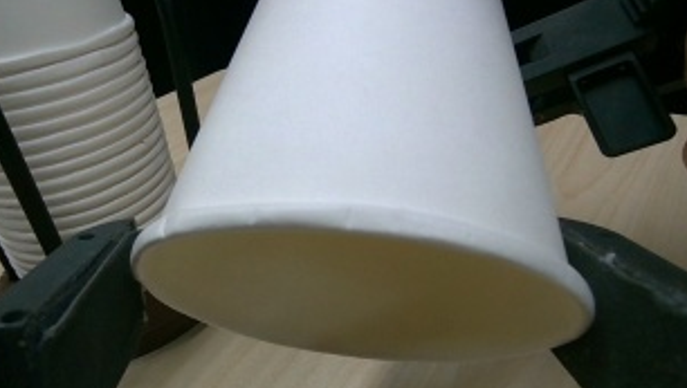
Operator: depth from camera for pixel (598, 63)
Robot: 15.0 cm
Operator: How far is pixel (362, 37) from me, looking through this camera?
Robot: 7.5 cm
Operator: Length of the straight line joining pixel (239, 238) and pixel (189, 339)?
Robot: 14.0 cm
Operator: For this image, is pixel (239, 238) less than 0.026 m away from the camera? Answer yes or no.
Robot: No
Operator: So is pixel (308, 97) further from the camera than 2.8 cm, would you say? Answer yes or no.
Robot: Yes
